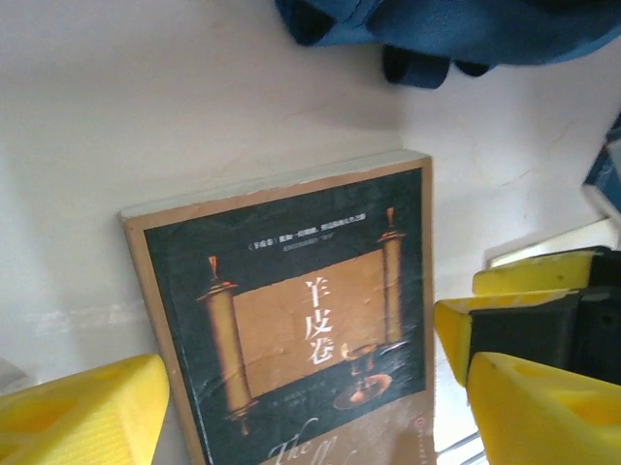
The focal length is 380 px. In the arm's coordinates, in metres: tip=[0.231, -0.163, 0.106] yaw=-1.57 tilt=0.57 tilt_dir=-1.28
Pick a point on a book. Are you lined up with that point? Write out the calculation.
Book: at (292, 310)
Spot straight below the gripper: (218, 272)
Offset right in the image ~ 0.033 m
Offset up in the image ~ -0.026 m
Image right, in the arm's axes = (cos(yaw), sin(yaw)) = (cos(-1.57), sin(-1.57)) = (0.001, -1.000)
Image up, in the arm's axes = (-sin(yaw), cos(yaw)) = (1.000, 0.001)
Move = offset right * image right + offset up * image up = 0.033 * (0.001, -1.000) + (-0.026) * (1.000, 0.001) = (-0.026, -0.033) m
Target = tip + move = (0.231, -0.163) + (-0.026, -0.033) = (0.205, -0.196) m
Length of the move = sqrt((-0.026)**2 + (-0.033)**2) = 0.042 m
Lined up (within 0.02 m)? 0.042 >= 0.02, so no
